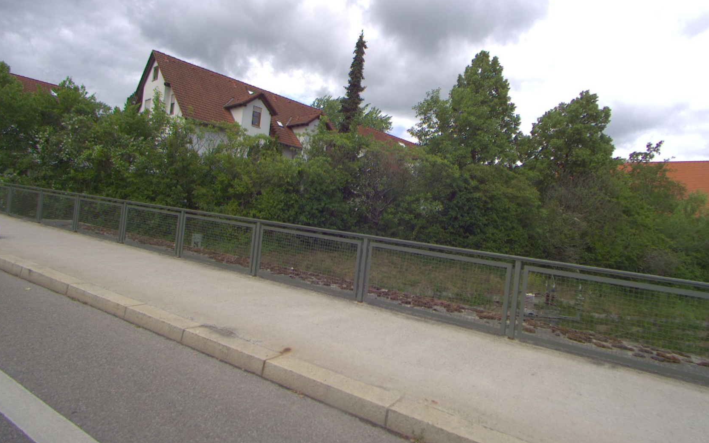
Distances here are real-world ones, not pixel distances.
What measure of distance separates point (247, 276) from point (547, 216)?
20273 millimetres

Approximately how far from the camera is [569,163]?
3001 centimetres

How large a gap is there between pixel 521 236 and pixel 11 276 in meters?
23.0

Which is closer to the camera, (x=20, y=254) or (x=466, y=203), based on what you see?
(x=20, y=254)

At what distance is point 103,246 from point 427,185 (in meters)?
16.9

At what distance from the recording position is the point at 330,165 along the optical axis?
23834 mm

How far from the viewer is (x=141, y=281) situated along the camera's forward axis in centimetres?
707

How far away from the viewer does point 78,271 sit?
7401 mm

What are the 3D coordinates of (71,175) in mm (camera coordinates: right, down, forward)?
(-13412, -2108, 20650)

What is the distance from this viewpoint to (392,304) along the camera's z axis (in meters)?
7.08

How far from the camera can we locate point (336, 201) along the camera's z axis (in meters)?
21.9

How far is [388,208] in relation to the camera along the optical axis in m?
23.3

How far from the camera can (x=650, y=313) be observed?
24.9 metres

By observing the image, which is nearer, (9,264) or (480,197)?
(9,264)

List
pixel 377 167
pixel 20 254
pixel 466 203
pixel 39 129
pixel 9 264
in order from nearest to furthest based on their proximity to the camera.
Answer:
pixel 9 264, pixel 20 254, pixel 39 129, pixel 466 203, pixel 377 167

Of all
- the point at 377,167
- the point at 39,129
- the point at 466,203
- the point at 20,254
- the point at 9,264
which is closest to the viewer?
the point at 9,264

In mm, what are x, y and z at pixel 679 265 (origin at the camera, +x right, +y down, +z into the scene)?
(21617, 2795, 27004)

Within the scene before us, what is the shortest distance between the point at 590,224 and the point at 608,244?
5.74 feet

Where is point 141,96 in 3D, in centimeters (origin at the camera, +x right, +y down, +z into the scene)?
(-1676, -947, 3415)

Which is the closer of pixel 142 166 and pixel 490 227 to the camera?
pixel 142 166

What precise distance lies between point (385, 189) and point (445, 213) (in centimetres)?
383

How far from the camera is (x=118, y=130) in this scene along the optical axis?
65.3 feet

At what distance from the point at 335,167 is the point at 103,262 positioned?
52.8 feet
